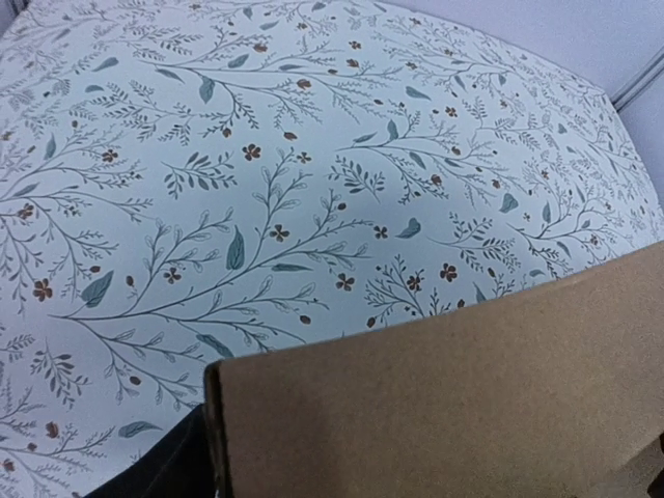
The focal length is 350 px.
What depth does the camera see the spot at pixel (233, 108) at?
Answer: Roughly 30.8 cm.
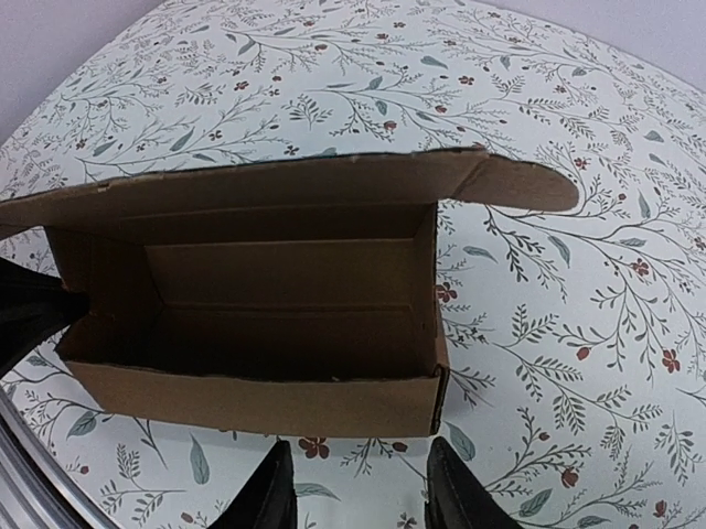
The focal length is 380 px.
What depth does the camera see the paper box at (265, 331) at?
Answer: Roughly 22.4 cm.
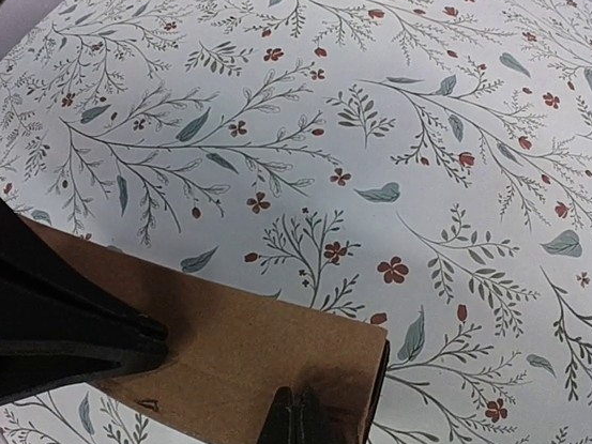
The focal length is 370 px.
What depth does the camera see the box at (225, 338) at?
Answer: Roughly 11.0 cm.
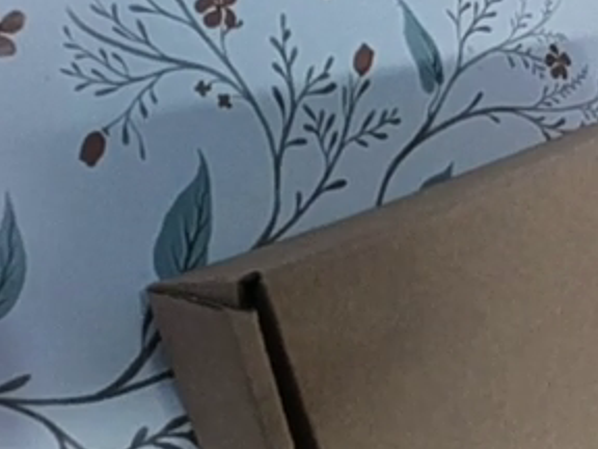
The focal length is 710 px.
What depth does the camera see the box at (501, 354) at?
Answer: Roughly 14.7 cm.
